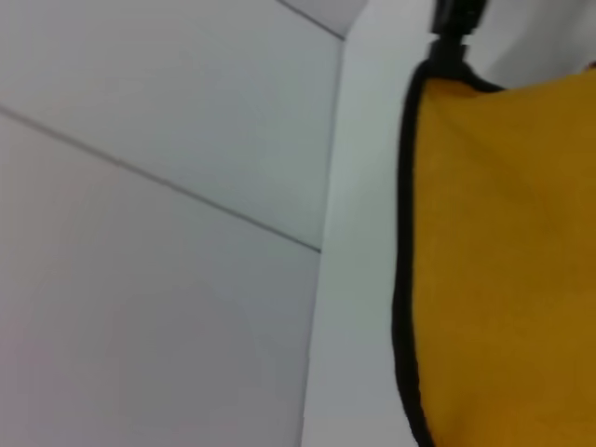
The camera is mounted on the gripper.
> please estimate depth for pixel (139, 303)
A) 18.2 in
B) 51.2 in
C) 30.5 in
A)
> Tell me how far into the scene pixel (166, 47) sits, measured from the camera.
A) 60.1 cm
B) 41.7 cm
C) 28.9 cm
A)
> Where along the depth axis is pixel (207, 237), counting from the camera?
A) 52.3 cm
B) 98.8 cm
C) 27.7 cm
A)
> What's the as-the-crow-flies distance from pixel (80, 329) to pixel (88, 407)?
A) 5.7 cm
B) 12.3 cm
A)
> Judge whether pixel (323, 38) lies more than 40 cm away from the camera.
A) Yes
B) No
A)
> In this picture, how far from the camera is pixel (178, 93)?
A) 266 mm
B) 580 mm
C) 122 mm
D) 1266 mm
B)
